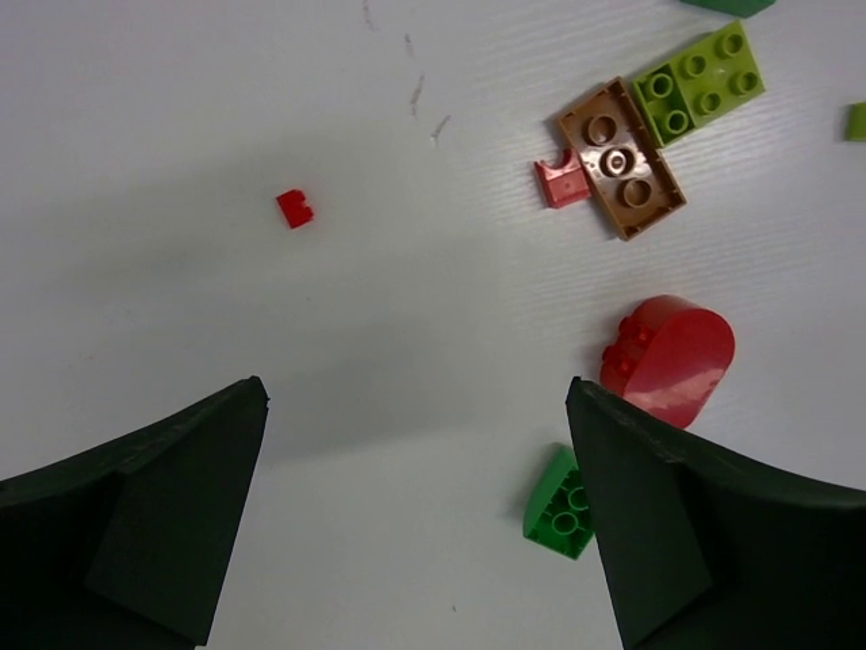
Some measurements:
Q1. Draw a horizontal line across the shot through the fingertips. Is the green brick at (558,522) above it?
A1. no

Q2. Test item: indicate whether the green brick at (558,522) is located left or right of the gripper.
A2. right

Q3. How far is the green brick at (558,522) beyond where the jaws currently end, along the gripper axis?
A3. 14 mm

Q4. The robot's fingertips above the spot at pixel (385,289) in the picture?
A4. no

